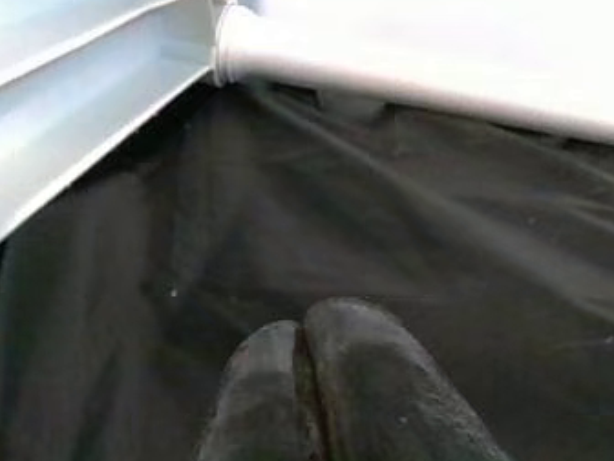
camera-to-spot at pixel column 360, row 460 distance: 63 mm.
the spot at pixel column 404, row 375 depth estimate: 72 mm.
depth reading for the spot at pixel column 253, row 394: 71 mm.
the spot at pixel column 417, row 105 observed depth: 480 mm.
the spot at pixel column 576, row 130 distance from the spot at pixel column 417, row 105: 102 mm.
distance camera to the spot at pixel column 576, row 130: 485 mm.
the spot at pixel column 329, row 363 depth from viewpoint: 75 mm.
